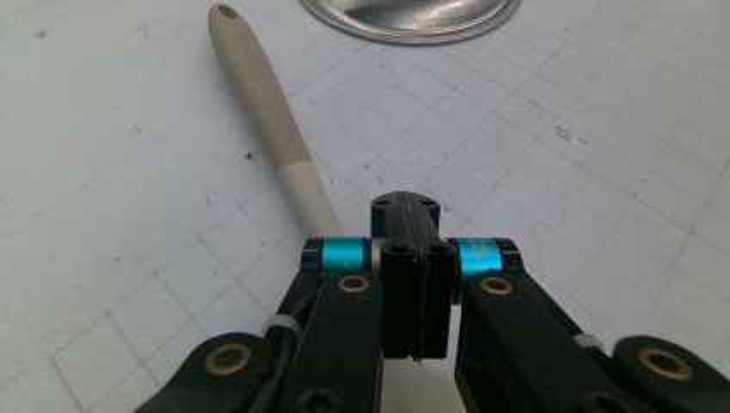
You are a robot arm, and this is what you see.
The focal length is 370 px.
**Depth check: is the spatula near column 262, row 95 in front of pixel column 97, row 271 from the camera's point of view?**
No

**Tell me how far into the scene pixel column 443, row 302 sits, measured from the camera.**
Approx. 2.9 inches

**What's the distance to pixel column 296, row 154 from the camera position?**
Approx. 6.1 inches

**Determine whether pixel column 162, row 54 is located at a distance greater than 4 inches from the camera.**
Yes

**Looking at this photo, is pixel column 157, row 85 farther from the camera than pixel column 247, row 188?**
Yes

